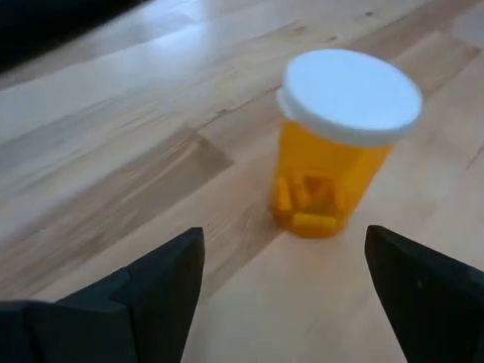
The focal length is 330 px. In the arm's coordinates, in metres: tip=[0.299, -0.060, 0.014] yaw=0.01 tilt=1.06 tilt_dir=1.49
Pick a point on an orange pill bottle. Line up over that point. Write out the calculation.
Orange pill bottle: pixel (337, 142)
Where the gripper would land: (271, 281)
Offset right in the image ≈ 0.008 m
Offset up in the image ≈ 0.017 m
Image right, in the arm's axes = (cos(yaw), sin(yaw)) = (cos(0.01), sin(0.01)) = (1.000, 0.010)
Image up, in the arm's axes = (-sin(yaw), cos(yaw)) = (-0.010, 1.000)
Move = offset right × image right + offset up × image up = 0.008 × (1.000, 0.010) + 0.017 × (-0.010, 1.000) = (0.008, 0.017) m
Goal = tip + move = (0.299, -0.060) + (0.008, 0.017) = (0.307, -0.043) m
Length of the move = √(0.008² + 0.017²) = 0.019 m
Lined up before the move (within 0.02 m)? 0.019 < 0.02, so yes
